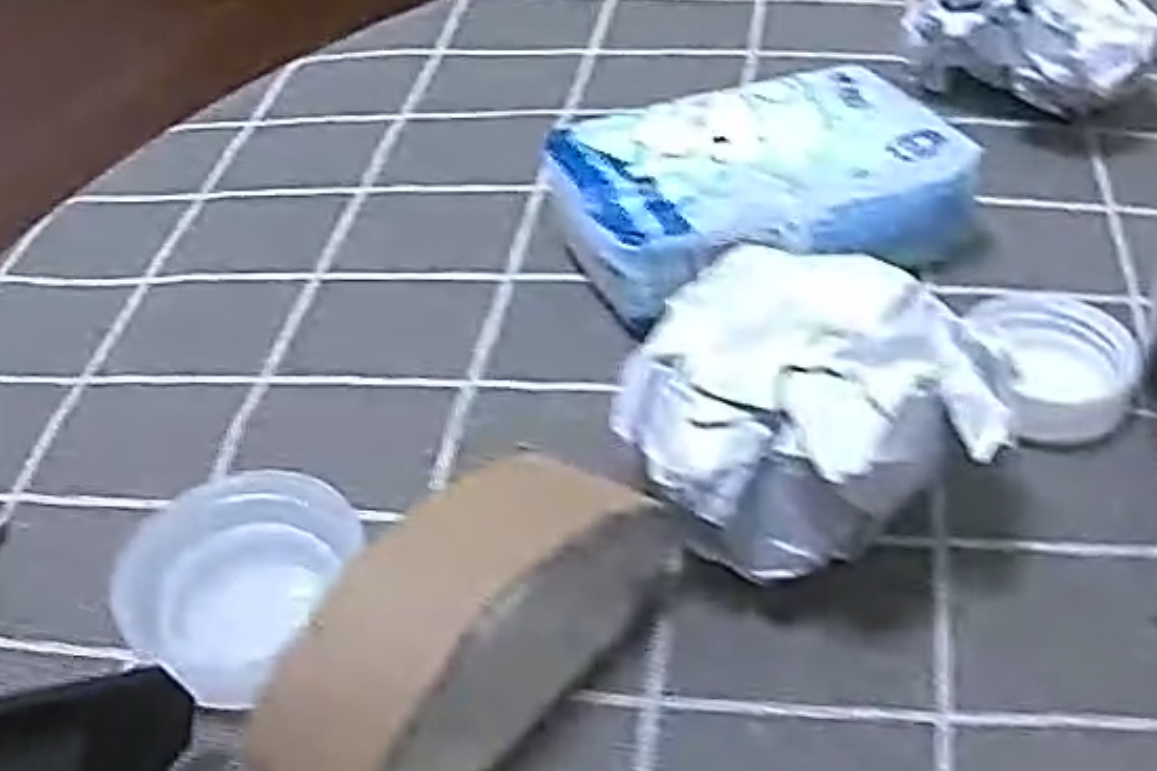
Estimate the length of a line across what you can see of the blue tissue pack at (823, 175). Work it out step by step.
Real size ≈ 8.1 cm
Opposite edges: (564, 237), (971, 141)
Apparent size = √((971 - 564)² + (237 - 141)²) = 418 px
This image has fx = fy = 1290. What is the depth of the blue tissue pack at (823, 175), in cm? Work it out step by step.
Distance = focal length × real size / apparent size = 1290 × 8.1 / 418 = 25.0 cm
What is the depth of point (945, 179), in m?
0.230
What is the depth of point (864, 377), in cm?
16.7
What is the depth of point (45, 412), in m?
0.233
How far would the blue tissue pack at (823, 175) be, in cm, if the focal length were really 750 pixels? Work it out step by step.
Distance = focal length × real size / apparent size = 750 × 8.1 / 418 = 14.5 cm
